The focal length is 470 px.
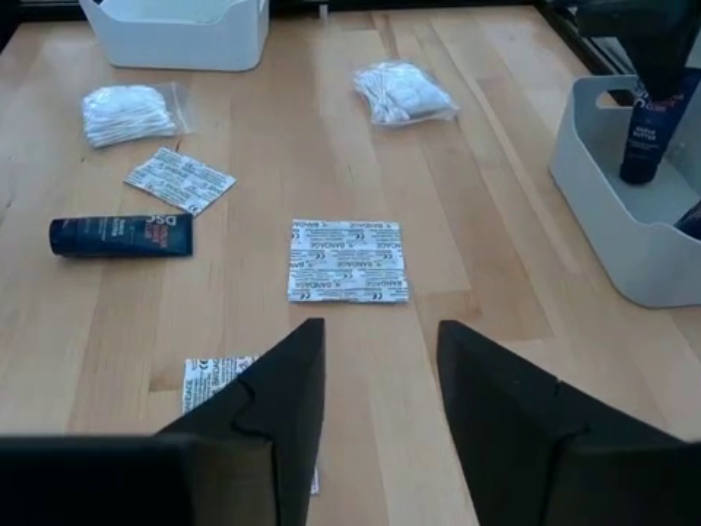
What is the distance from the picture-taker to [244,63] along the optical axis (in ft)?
1.792

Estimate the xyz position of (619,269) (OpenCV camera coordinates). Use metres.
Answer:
(0.202, 0.005, 0.358)

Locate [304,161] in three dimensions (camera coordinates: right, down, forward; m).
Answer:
(-0.044, -0.097, 0.453)

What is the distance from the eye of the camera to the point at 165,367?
1.032 feet

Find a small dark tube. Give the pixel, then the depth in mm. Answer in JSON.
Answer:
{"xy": [644, 129], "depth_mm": 398}

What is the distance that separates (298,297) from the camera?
1.160ft

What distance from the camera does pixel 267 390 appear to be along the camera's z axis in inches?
2.75

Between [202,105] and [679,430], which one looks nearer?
[679,430]

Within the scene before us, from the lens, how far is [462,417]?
0.298ft

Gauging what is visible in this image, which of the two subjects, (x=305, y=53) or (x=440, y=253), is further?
(x=305, y=53)

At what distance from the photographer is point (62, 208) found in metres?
0.405

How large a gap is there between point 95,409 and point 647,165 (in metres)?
0.473

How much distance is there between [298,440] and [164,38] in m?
0.565

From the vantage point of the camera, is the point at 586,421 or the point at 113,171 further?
the point at 113,171

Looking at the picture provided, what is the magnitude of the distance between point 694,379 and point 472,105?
1.099 feet

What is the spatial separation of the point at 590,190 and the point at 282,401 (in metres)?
0.384

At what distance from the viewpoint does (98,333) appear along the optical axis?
329mm

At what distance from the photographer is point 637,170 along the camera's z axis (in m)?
0.425
